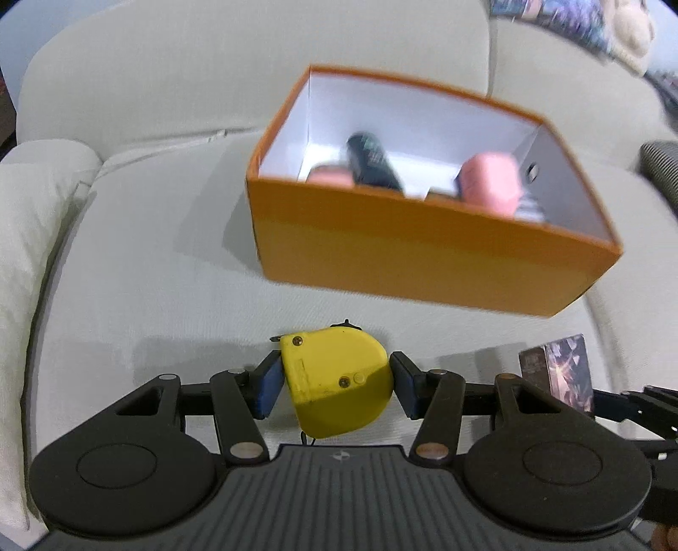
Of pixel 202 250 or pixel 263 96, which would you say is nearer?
pixel 202 250

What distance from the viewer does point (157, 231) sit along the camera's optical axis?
0.306 m

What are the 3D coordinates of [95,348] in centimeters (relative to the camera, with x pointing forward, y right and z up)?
(22.6, -23.2, -6.3)

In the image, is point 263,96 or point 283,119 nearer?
point 283,119

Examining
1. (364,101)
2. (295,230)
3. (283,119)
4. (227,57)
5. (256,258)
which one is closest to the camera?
(295,230)

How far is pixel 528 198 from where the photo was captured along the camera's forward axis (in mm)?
262

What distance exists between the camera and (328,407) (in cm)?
12.5

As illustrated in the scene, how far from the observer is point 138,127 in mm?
426

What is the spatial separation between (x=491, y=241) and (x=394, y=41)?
0.418m

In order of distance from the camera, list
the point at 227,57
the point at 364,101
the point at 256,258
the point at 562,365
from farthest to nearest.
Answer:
the point at 227,57 > the point at 364,101 > the point at 256,258 > the point at 562,365

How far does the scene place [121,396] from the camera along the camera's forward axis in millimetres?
205

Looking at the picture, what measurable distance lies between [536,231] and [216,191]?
33.4 cm

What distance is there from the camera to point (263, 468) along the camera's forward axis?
54 millimetres

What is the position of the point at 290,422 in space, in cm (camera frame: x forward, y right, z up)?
(20.9, -3.6, -10.2)

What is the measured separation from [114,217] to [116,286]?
0.396 ft

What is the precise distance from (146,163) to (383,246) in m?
0.407

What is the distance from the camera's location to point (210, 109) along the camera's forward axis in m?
0.434

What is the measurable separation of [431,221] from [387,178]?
107 mm

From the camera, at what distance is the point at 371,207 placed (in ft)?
0.616

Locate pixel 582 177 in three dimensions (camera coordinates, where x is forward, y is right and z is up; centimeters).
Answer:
(23.1, 23.8, 10.2)

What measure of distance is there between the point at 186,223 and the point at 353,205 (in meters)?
0.218

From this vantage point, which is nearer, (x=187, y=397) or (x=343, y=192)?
(x=187, y=397)

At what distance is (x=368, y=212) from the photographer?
192 mm
